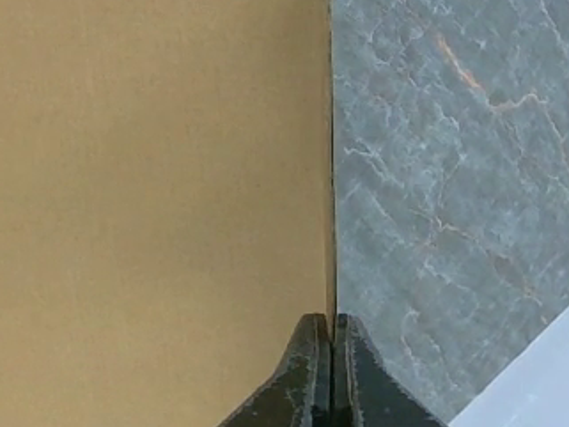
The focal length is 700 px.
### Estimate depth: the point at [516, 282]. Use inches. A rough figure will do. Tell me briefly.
The camera is separated from the point at [516, 282] by 22 in.

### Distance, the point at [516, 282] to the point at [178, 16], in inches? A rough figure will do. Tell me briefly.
Going straight from the point at [516, 282] to the point at [178, 16] covers 17 in.

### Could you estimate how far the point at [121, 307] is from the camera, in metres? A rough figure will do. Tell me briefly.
Looking through the camera, the point at [121, 307] is about 0.25 m away.

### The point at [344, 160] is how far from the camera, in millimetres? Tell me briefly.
From the lens, the point at [344, 160] is about 445 mm away.

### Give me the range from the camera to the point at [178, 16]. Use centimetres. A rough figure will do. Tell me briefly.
The camera sees the point at [178, 16] at a depth of 19 cm.

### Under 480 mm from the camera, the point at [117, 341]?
yes

